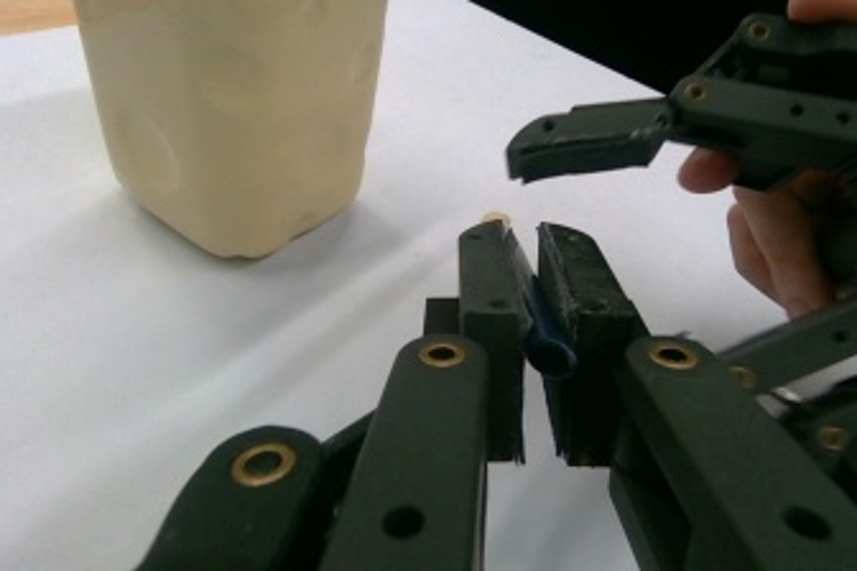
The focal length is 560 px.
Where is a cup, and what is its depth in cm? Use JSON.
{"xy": [230, 42], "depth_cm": 15.8}
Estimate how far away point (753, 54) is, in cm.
14.3
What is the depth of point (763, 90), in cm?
13.8
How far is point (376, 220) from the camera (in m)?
0.267
